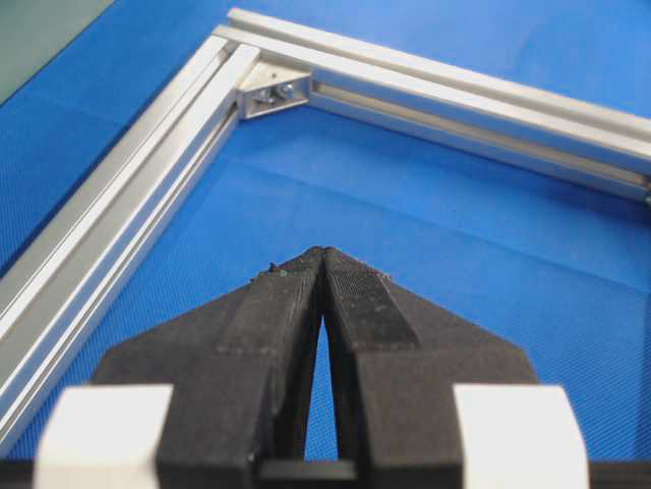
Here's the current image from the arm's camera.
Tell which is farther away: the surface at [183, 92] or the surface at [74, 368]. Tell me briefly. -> the surface at [183, 92]
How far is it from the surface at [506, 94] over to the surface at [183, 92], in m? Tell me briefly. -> approx 0.154 m
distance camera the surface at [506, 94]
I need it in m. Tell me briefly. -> Maybe 0.304 m.
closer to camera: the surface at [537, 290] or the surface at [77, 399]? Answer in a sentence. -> That's the surface at [77, 399].
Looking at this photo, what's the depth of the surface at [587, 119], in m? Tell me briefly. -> Close to 0.293 m.
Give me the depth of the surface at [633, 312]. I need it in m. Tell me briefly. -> Maybe 0.267 m.
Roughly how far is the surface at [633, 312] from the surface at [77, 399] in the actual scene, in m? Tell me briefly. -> Somewhere around 0.253 m.
